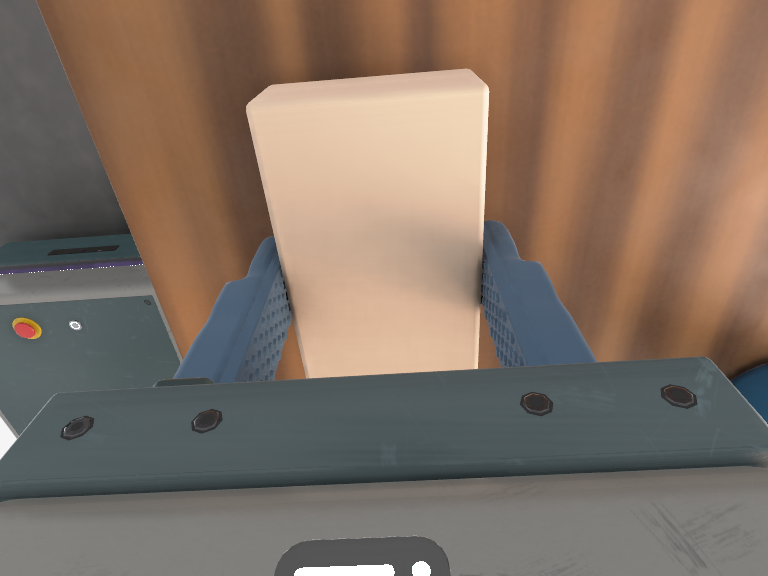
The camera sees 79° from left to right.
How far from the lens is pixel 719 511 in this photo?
0.053 m

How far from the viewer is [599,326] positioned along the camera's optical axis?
21.6cm

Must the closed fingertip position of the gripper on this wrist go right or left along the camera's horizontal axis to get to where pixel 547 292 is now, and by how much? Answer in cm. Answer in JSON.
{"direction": "right", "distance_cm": 4.1}

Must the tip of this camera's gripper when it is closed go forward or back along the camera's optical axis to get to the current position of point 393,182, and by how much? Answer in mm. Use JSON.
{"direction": "back", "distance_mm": 39}

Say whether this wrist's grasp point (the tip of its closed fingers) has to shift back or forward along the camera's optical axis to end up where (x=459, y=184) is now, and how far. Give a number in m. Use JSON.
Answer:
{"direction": "back", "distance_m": 0.039}

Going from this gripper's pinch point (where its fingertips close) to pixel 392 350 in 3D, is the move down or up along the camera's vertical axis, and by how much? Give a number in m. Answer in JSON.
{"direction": "down", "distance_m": 0.033}

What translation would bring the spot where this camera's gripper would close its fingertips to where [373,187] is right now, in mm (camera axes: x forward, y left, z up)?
(-39, 3, 15)

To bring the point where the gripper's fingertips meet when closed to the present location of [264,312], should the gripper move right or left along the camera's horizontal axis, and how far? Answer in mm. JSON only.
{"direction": "left", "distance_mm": 31}

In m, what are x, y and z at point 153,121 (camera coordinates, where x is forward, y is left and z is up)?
(0.168, 0.083, 0.060)

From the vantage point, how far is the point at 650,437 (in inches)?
2.50

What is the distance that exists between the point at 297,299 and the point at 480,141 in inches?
2.77

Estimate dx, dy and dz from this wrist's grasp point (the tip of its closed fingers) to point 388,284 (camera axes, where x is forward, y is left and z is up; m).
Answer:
(-0.022, -0.001, -0.011)

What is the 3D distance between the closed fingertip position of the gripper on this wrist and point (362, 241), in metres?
0.031

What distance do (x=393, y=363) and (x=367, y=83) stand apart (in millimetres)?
87

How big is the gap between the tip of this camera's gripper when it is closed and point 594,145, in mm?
87

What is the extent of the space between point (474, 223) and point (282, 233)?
0.054 metres

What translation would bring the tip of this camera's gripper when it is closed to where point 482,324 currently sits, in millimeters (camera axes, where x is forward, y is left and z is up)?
(52, -45, -29)

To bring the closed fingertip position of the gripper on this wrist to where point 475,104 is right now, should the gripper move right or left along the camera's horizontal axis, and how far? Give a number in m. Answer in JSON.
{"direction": "right", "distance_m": 0.022}

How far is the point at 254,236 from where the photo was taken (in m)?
0.192

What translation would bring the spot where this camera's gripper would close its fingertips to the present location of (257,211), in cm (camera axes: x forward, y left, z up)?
(2.3, 5.0, 1.8)
